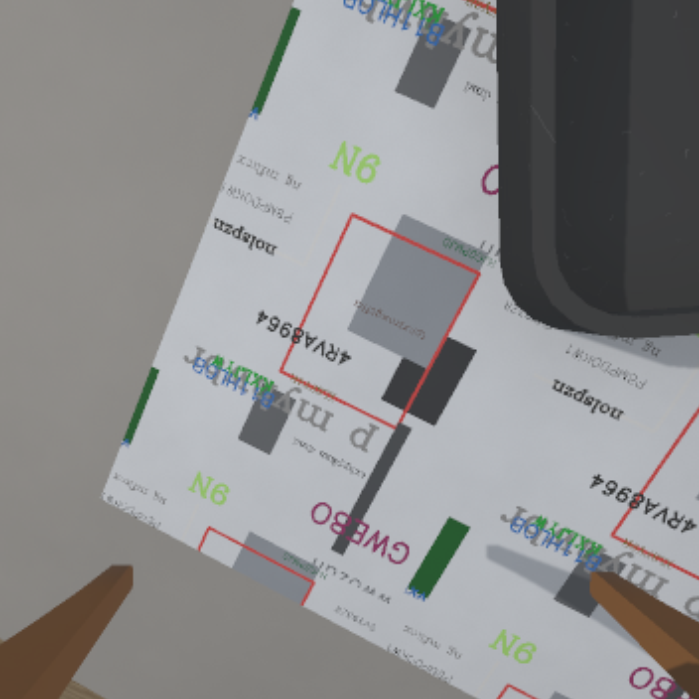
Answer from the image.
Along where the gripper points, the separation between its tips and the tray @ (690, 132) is 92 mm.
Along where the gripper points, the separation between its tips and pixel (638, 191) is 95 mm.
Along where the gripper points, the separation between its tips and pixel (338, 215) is 114 mm.
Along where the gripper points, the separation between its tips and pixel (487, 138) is 105 mm.
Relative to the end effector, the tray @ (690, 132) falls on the right.
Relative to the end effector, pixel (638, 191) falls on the right.
